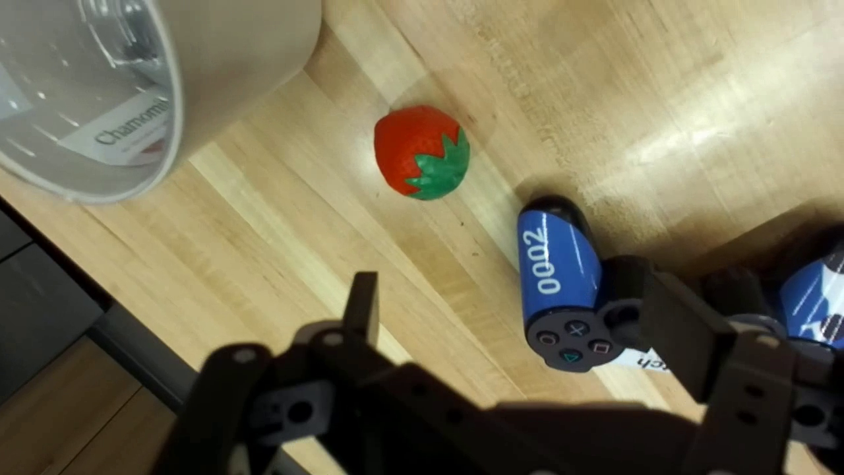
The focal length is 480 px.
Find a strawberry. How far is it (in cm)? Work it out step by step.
Location: (422, 153)
Opposite edges: (411, 106), (434, 199)
Size in pixels = √((434 - 411)² + (199 - 106)²) = 96 px
Physical size ≈ 4.4 cm
Distance from the camera = focal length · physical size / size in pixels = 480 · 4.4 / 96 = 22.0 cm
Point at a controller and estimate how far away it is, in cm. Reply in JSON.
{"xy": [560, 271], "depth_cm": 22.9}
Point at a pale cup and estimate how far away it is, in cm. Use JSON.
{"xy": [256, 52], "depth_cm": 17.4}
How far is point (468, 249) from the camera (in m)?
0.28
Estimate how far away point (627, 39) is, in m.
0.20
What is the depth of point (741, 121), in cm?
21.0
